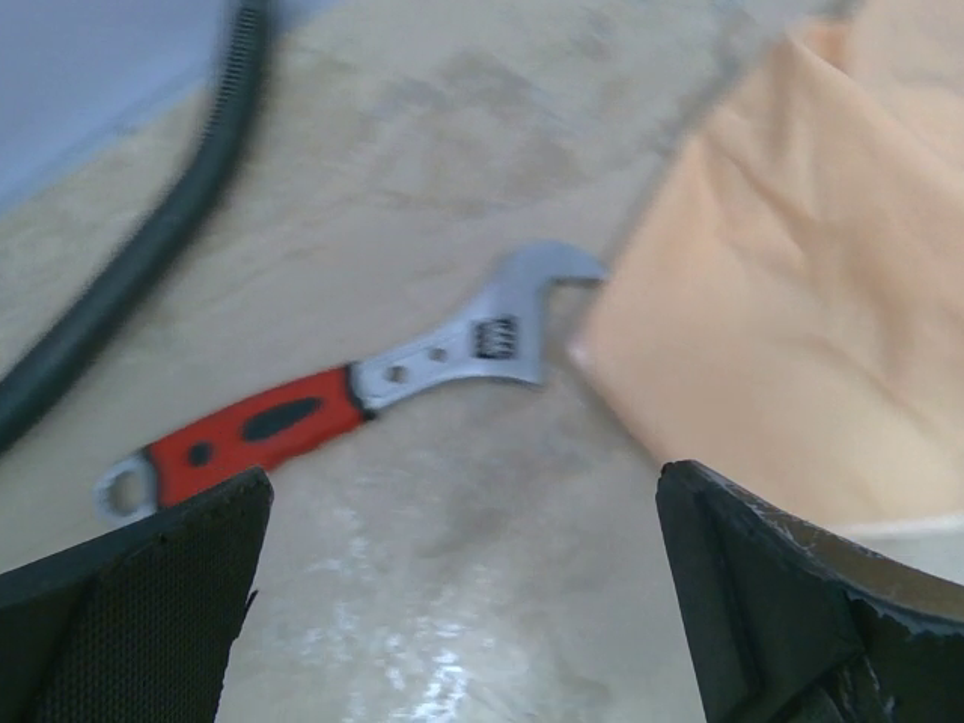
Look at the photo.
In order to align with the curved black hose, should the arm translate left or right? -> left
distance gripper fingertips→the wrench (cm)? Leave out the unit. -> 17.0
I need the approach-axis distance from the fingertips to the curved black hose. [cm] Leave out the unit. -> 10.8
